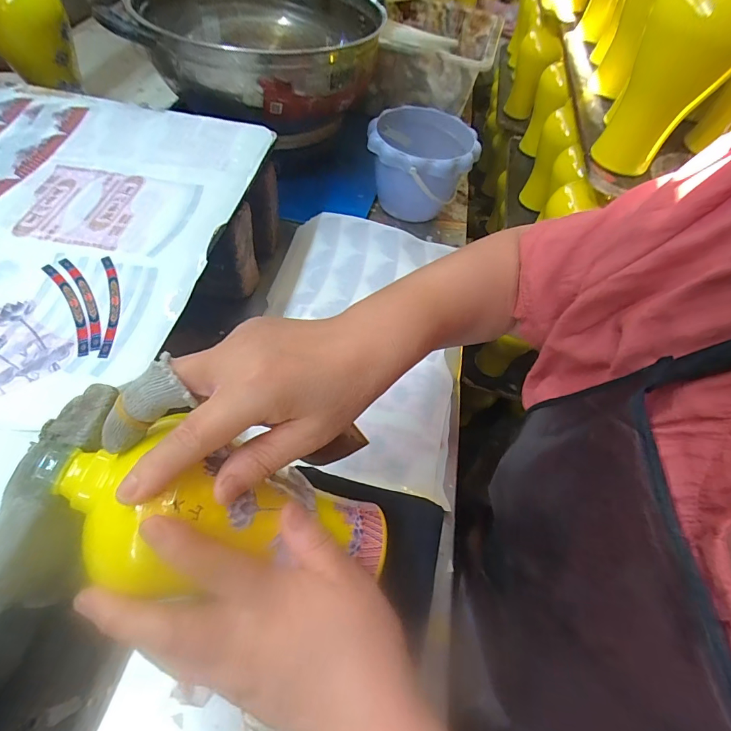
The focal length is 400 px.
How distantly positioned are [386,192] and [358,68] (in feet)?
0.538

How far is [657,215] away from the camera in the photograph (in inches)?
8.65

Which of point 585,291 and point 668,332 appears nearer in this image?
point 668,332

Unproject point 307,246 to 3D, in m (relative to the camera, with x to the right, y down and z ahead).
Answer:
(-0.083, -0.173, 0.578)

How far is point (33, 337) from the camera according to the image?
29.7 centimetres

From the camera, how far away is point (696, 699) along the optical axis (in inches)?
6.33

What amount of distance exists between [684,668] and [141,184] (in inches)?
20.90

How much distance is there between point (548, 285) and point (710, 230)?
0.357 feet

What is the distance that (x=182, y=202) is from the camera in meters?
0.391

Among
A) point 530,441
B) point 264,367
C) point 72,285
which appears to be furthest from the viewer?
point 72,285

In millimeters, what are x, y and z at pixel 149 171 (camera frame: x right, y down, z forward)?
(-224, -201, 414)

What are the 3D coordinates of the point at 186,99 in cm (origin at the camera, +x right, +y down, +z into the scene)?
(-23.6, -35.1, 52.7)

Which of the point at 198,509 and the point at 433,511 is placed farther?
the point at 433,511

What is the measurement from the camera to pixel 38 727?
0.916ft

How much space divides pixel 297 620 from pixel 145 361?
204 millimetres

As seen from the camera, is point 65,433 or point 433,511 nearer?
point 65,433

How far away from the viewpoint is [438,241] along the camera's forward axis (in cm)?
62.3

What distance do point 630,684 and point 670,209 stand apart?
23.6 centimetres

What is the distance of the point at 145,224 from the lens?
1.212ft

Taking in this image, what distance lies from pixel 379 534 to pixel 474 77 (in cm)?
80.6

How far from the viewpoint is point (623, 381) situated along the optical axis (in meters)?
0.247

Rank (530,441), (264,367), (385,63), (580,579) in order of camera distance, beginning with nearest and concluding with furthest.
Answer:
(264,367) < (580,579) < (530,441) < (385,63)

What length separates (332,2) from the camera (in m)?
0.660
